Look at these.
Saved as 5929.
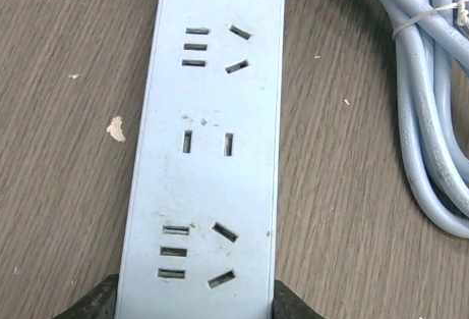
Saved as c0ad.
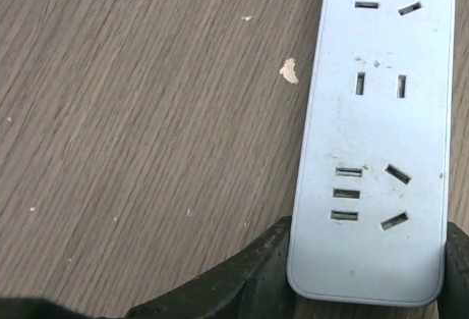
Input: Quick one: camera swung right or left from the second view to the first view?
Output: Right
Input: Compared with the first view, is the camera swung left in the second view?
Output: Yes
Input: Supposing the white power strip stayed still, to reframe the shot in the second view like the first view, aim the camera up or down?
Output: Up
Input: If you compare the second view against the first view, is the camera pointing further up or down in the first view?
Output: Up
